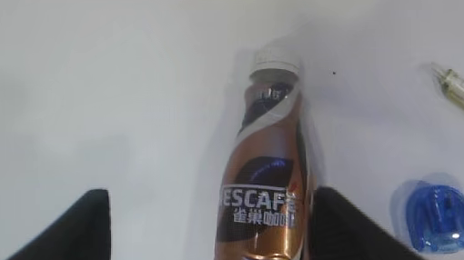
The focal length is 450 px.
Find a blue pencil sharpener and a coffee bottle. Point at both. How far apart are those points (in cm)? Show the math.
Blue pencil sharpener: pixel (441, 217), depth ≈ 27.2 cm
Coffee bottle: pixel (266, 199), depth ≈ 24.9 cm
Gap across the image ≈ 11.0 cm
Depth gap = 27.2 - 24.9 = 2.3 cm
Total distance = √(gap across the image² + depth gap²) = √(11.0² + 2.3²) = 11.2 cm
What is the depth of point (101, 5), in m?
0.36
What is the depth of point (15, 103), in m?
0.35
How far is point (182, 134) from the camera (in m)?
0.32
